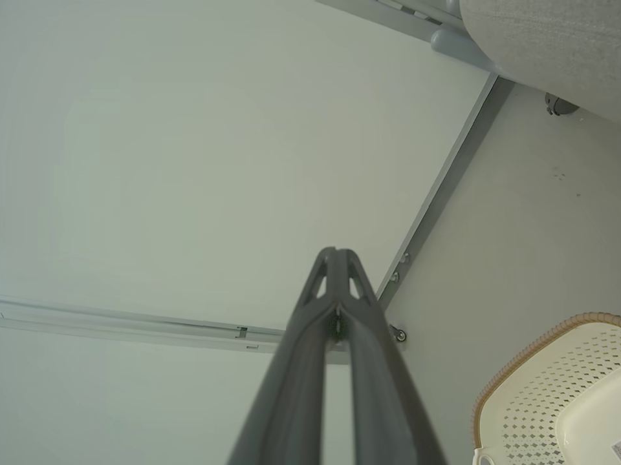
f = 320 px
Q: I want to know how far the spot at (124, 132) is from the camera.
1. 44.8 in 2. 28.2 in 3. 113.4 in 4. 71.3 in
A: 2
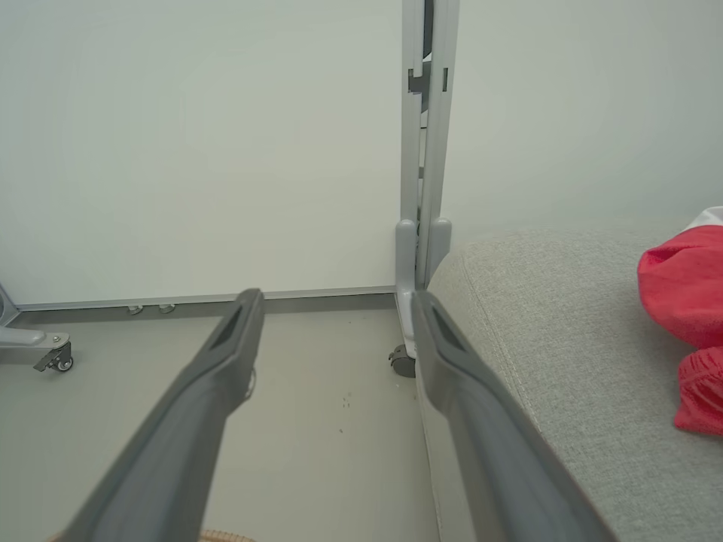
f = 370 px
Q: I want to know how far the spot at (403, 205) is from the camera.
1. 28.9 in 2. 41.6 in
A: 1
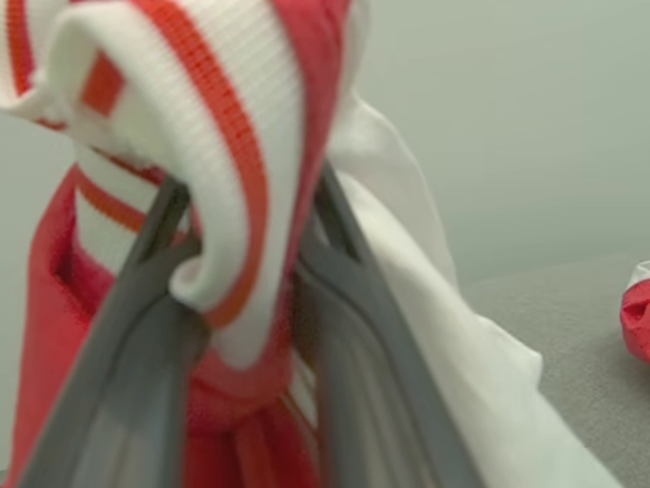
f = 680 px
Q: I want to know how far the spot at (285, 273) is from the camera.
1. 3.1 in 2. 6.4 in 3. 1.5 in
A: 1
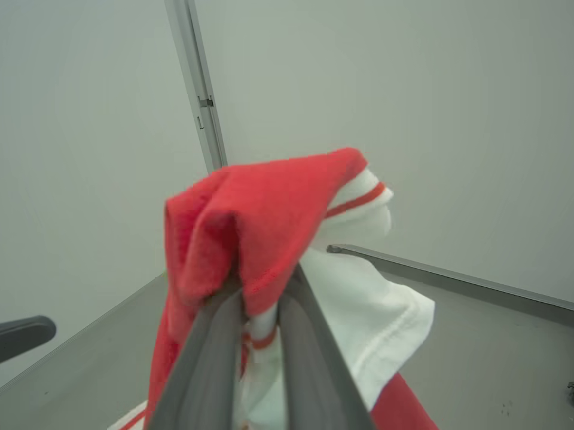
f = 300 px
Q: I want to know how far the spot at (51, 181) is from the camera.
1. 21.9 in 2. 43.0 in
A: 1
